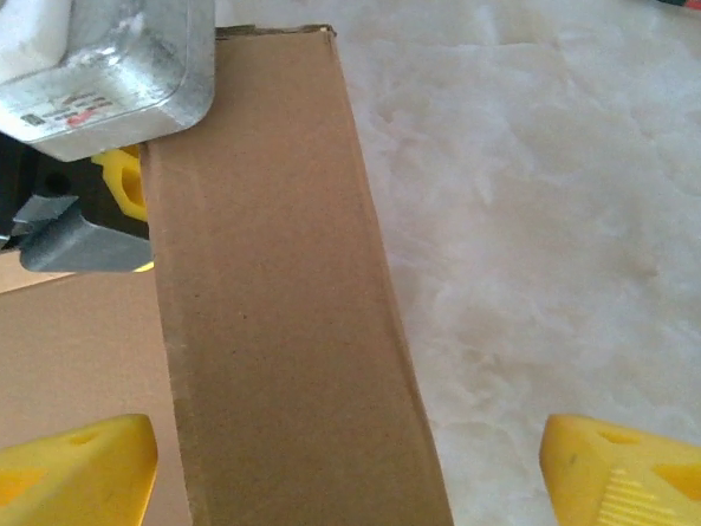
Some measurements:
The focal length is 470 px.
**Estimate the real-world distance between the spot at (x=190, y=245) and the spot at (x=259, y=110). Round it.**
3 cm

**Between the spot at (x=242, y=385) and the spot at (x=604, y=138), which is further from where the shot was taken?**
The spot at (x=604, y=138)

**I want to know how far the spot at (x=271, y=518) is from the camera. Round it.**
8 cm

